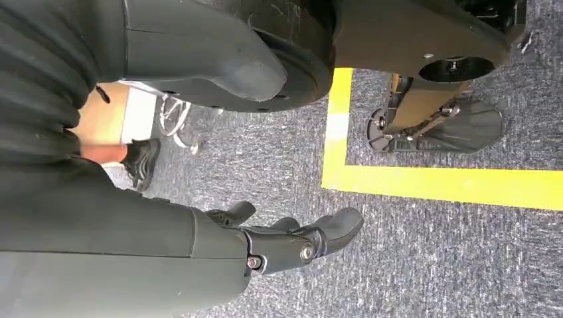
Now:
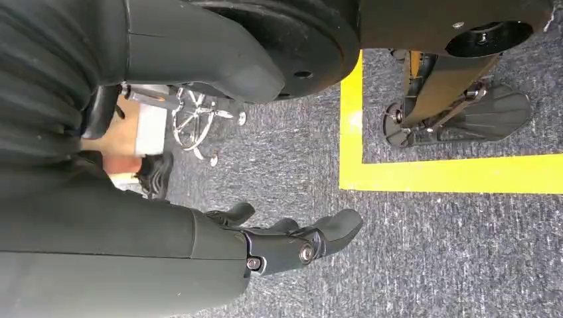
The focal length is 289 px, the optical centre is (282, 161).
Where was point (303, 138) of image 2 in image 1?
[290, 135]
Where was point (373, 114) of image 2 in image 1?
[359, 117]
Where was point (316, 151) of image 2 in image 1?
[302, 149]
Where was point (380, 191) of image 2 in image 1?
[360, 193]
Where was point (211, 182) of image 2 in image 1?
[197, 172]
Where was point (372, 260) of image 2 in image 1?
[347, 258]
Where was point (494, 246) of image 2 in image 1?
[459, 251]
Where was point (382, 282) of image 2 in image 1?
[355, 279]
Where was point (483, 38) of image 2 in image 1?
[454, 66]
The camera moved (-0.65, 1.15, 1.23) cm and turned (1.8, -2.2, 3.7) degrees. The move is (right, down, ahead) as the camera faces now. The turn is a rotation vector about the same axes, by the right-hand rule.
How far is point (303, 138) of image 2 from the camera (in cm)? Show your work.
In image 1: (290, 135)
Lens distortion: small
Corrected for the turn = (290, 135) rotated by (-1.8, 2.2, -3.7) degrees = (300, 143)
Shift in y = 143 - 138 = 5 px, too small to triangulate
Depth ≈ 62.6 cm
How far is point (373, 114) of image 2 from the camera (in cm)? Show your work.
In image 1: (359, 117)
Lens distortion: small
Corrected for the turn = (359, 117) rotated by (-1.8, 2.2, -3.7) degrees = (368, 121)
Shift in y = 121 - 114 = 7 px, too small to triangulate
Depth ≈ 52.4 cm
